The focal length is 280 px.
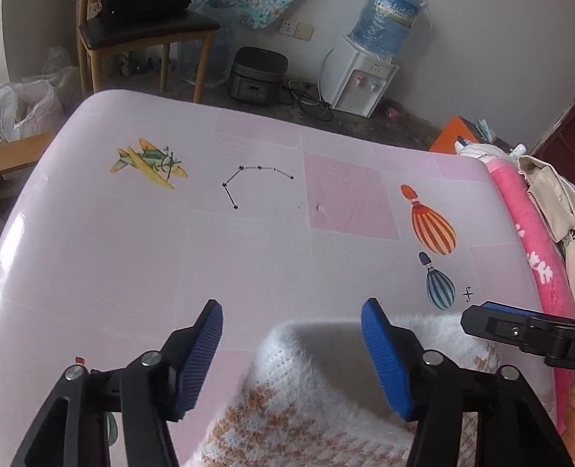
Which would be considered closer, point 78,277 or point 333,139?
point 78,277

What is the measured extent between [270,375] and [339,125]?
4.480 ft

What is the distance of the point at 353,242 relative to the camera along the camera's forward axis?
0.794ft

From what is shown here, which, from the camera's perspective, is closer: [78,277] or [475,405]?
[475,405]

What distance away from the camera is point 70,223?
6.51 inches

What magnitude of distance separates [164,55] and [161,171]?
105.2 cm

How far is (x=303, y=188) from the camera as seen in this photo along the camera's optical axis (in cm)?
25.9

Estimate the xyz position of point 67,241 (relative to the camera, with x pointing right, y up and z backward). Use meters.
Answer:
(-0.161, -0.005, -0.158)

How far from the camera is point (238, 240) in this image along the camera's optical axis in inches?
8.23

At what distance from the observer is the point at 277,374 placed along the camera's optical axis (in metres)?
0.089

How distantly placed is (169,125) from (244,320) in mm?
202

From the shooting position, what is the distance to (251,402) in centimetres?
8.6

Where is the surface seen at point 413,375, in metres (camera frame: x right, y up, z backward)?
(0.038, -0.043, -0.071)

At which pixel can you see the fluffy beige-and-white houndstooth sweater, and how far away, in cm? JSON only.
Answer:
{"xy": [314, 438], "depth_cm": 9.3}

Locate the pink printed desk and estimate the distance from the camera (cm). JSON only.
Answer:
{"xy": [155, 255], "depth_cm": 17.9}

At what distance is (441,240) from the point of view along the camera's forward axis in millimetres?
277

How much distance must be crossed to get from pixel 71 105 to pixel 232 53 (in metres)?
0.768

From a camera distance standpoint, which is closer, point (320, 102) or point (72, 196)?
point (72, 196)

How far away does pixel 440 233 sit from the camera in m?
0.282
